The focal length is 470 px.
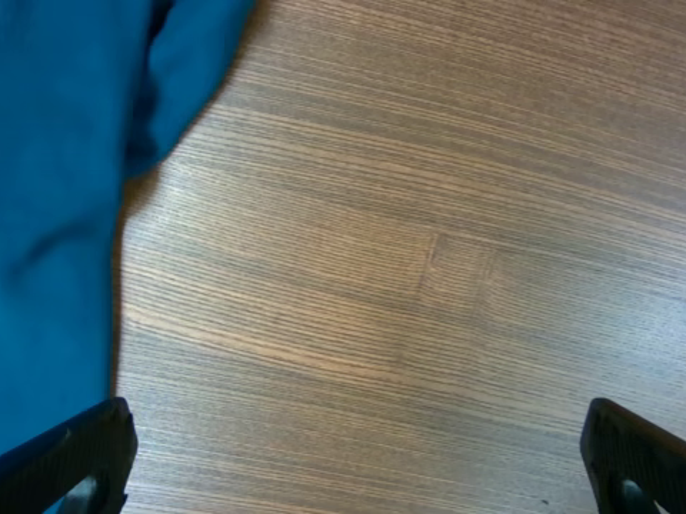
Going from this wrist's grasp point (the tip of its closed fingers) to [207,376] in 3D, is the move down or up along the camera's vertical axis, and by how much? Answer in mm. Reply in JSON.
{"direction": "down", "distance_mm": 35}

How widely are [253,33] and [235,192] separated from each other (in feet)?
0.282

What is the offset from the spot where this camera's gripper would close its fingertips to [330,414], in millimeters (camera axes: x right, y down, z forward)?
(-10, 60, 182)

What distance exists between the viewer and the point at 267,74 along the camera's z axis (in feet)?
0.836

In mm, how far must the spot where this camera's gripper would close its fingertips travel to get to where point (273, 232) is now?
181

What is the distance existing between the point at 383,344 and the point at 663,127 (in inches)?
8.27

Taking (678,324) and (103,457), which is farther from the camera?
(678,324)

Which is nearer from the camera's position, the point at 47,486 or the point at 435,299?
the point at 47,486

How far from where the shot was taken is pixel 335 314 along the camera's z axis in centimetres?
27.0

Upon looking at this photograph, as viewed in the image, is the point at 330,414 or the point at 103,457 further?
the point at 330,414

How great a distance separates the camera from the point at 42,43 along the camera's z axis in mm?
220

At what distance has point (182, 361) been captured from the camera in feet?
0.887

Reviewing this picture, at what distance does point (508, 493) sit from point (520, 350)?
93 millimetres

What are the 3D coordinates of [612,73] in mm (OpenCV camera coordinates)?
(156, -106, 260)

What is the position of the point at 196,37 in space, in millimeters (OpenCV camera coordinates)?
(-73, -109, 234)

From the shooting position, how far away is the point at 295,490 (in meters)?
0.281

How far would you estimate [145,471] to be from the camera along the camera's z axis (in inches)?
10.91

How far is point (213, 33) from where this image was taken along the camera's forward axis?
234mm

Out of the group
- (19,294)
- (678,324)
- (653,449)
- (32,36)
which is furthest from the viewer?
(678,324)

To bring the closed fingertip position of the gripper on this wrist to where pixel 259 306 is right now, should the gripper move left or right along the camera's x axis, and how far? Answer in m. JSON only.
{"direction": "left", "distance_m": 0.051}

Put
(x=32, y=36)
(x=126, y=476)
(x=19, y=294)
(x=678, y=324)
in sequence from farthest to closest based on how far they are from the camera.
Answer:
(x=678, y=324), (x=19, y=294), (x=32, y=36), (x=126, y=476)

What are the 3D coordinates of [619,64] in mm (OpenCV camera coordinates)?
(160, -111, 260)

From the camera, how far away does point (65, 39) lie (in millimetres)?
220

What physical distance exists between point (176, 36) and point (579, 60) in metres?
0.220

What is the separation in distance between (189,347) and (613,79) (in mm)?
290

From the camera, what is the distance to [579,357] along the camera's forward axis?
27.8 cm
